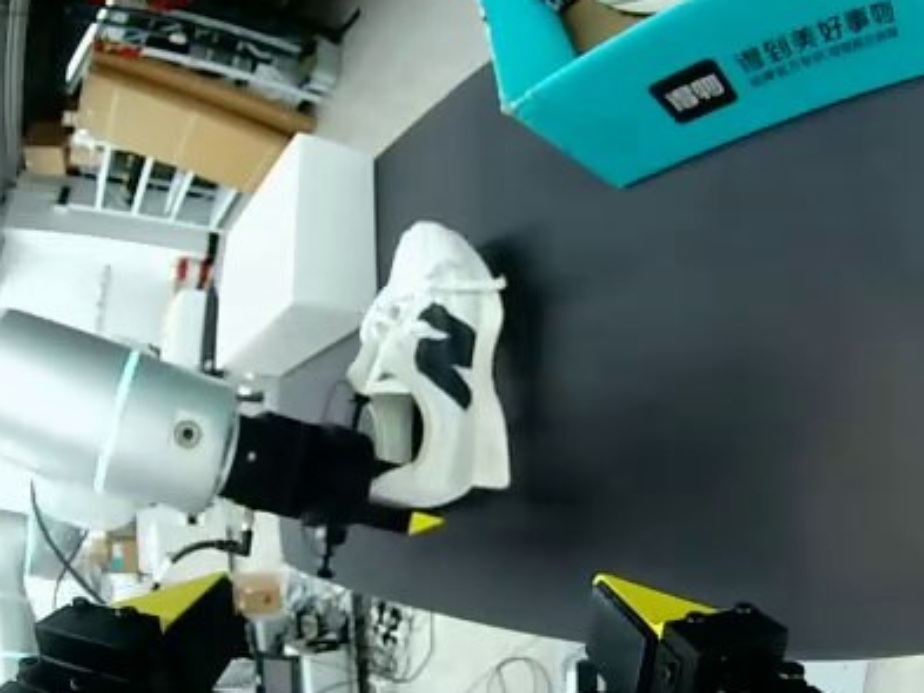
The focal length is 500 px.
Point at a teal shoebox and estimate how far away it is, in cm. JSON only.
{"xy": [633, 106], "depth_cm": 29.2}
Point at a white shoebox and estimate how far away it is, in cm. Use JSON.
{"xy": [299, 252], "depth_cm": 65.3}
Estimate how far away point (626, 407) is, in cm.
39.7
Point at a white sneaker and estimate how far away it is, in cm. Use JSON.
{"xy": [429, 330], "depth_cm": 43.4}
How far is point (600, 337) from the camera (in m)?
0.42
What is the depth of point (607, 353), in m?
0.42
